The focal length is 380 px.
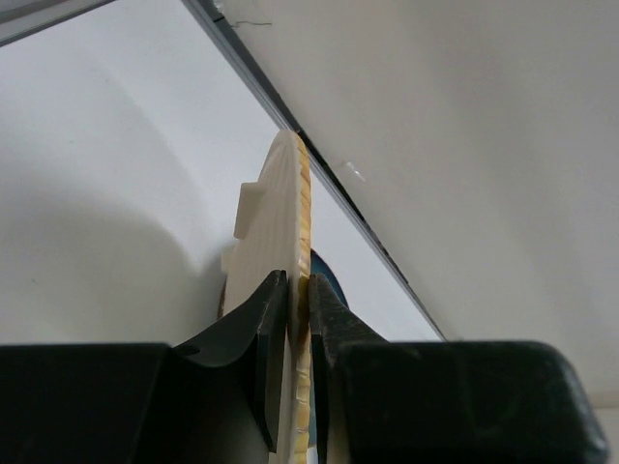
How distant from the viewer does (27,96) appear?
279 mm

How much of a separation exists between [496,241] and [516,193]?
0.329ft

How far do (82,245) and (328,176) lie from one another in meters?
0.392

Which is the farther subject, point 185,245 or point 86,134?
point 185,245

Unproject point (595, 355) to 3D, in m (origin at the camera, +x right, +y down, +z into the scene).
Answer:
(0.579, 0.241, 0.765)

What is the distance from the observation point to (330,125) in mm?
554

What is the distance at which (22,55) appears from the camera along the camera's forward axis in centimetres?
28.5

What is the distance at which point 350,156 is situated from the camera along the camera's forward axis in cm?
58.1

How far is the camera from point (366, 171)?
594 millimetres

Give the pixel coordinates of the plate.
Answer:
(280,213)

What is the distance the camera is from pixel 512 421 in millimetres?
29

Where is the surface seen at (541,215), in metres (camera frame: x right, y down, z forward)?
(0.348, -0.034, 0.571)

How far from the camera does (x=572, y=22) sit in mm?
400

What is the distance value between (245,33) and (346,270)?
0.352 meters

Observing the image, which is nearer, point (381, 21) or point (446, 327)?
point (381, 21)

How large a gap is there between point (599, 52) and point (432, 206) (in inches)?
10.92

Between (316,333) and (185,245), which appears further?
(185,245)

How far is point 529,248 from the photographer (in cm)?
62.1
